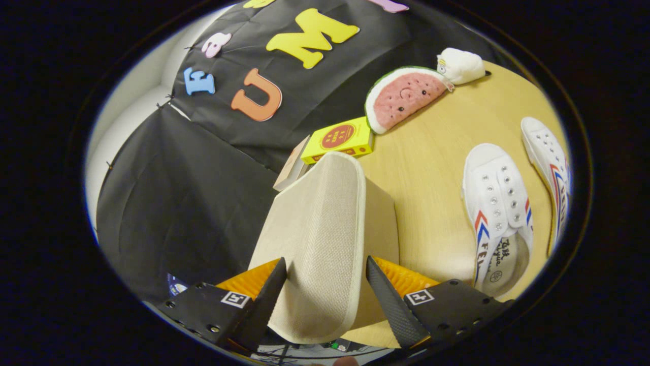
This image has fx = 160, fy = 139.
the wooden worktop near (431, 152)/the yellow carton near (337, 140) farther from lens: the yellow carton
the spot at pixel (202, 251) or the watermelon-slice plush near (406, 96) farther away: the spot at pixel (202, 251)
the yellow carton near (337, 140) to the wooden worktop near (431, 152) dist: 31.3 cm
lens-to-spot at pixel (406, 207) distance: 27.8 cm
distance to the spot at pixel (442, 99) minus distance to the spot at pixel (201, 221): -46.3 cm
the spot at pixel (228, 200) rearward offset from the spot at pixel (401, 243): 66.8 cm
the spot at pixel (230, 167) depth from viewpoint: 95.5 cm
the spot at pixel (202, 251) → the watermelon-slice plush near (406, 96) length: 134.1 cm
